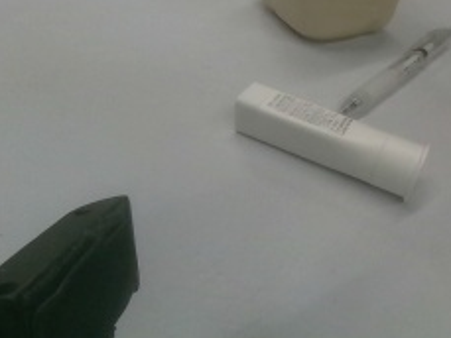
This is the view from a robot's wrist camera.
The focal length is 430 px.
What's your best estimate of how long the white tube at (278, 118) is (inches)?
Roughly 3.4 inches.

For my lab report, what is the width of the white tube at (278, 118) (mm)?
Roughly 24 millimeters.

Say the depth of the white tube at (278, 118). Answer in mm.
Roughly 193 millimeters.

